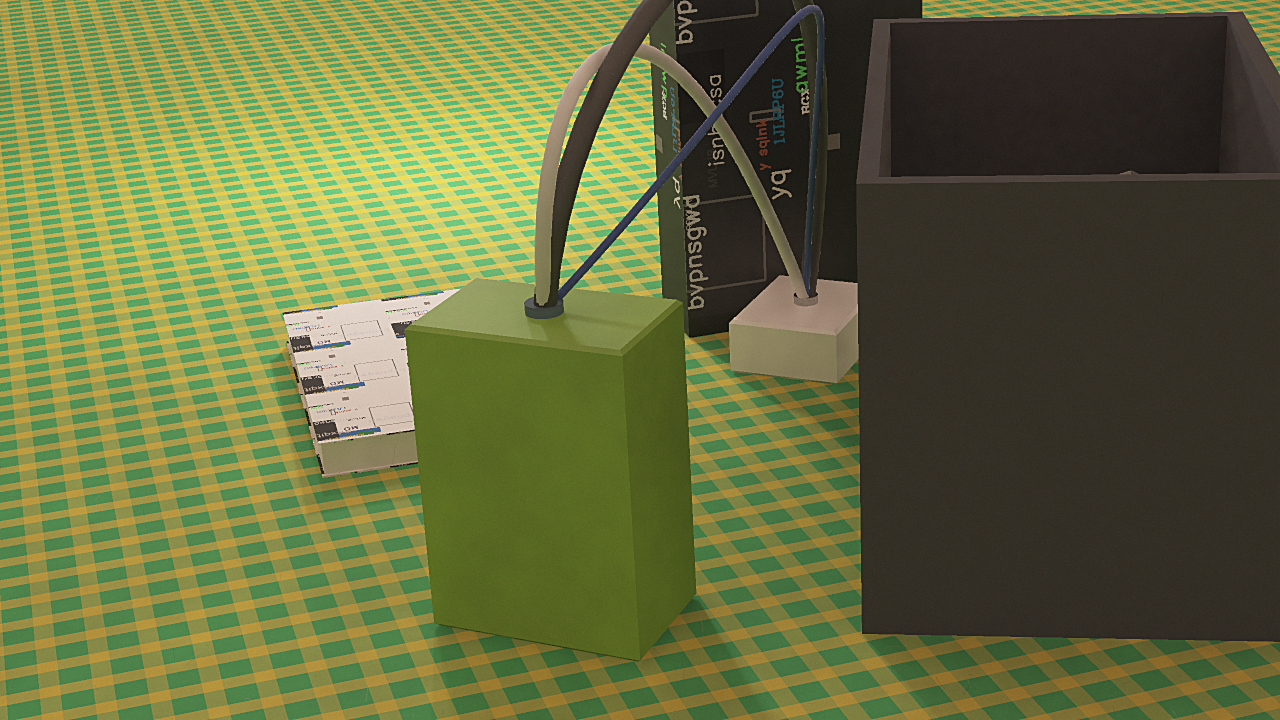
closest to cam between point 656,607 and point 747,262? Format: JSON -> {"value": "point 656,607"}
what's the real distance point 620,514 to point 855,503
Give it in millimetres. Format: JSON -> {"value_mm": 208}
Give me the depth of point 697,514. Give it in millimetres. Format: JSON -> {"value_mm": 1107}
